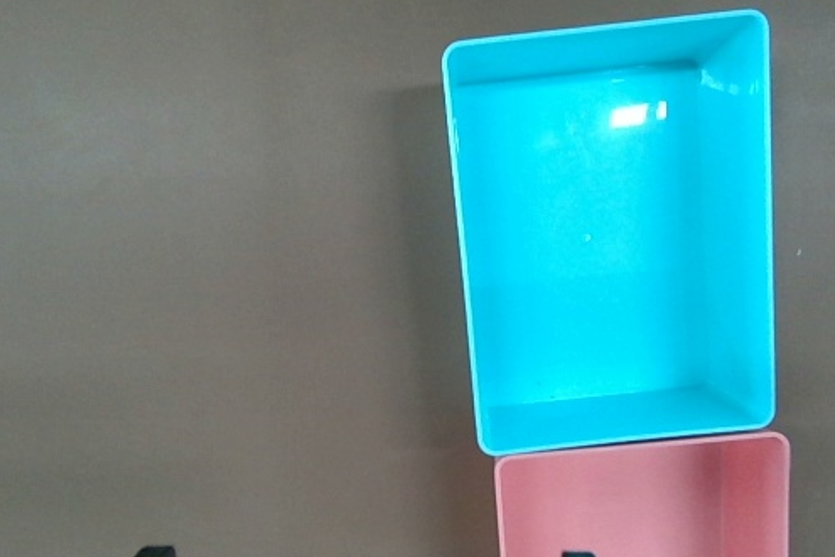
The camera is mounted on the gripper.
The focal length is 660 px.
Operator: Going by the picture alone, is the pink bin at (680, 519) up or down from the blue bin at (613, 194)? One word.
Robot: Down
Operator: Is the blue bin at (613, 194) less than 60 centimetres wide from edge to edge?
Robot: Yes
